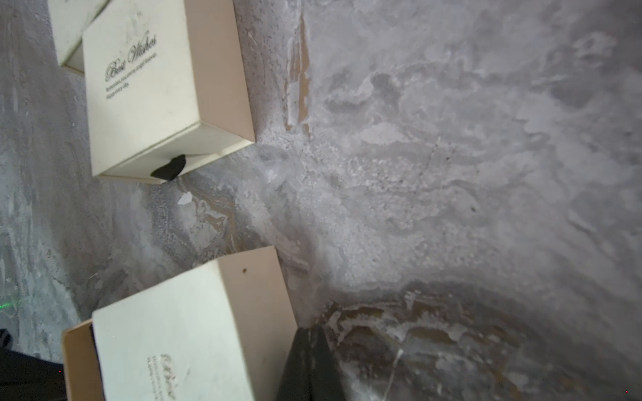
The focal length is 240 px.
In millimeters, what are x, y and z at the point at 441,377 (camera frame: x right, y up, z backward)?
(44, -60, -89)

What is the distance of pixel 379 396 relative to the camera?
9.7 cm

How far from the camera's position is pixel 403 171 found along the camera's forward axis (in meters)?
0.10

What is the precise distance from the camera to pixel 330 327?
0.348 feet

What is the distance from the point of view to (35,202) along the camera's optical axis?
9.06 inches

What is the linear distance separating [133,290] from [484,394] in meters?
0.20

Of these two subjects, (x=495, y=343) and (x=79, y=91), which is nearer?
(x=495, y=343)

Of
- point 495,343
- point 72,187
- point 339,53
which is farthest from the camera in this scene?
point 72,187

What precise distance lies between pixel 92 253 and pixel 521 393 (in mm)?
269

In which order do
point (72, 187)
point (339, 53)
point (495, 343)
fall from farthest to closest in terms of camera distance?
point (72, 187), point (339, 53), point (495, 343)

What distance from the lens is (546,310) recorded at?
79mm

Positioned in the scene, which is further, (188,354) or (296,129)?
(296,129)

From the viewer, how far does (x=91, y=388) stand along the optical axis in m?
0.12

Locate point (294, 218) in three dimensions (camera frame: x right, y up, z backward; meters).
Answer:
(-0.013, -0.008, -0.115)

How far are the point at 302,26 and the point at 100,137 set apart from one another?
0.379ft

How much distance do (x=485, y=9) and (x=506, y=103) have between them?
33 millimetres

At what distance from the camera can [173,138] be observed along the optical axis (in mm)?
102

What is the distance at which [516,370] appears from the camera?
0.266 feet

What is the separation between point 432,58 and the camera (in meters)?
0.10

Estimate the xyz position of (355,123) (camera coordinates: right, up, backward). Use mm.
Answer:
(14, 31, -106)

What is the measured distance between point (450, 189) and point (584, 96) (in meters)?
0.04

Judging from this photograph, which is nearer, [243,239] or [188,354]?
[188,354]
